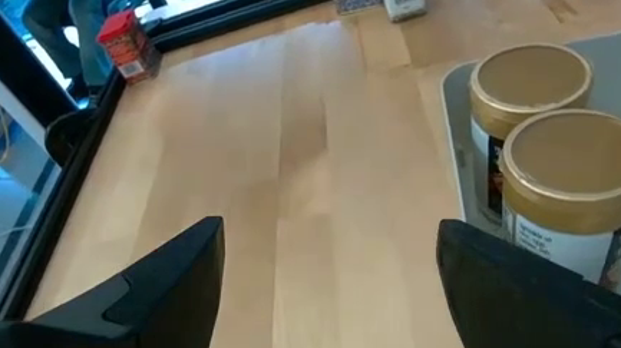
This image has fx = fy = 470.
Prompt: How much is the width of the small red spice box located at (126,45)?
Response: About 55 mm, judging by the image.

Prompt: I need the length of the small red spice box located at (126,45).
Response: 93 mm.

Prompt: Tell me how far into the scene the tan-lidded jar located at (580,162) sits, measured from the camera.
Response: The tan-lidded jar located at (580,162) sits about 201 mm away.

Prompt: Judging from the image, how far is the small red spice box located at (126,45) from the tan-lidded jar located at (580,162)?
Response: Looks like 553 mm.

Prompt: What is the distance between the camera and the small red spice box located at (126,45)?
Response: 616 mm, roughly.

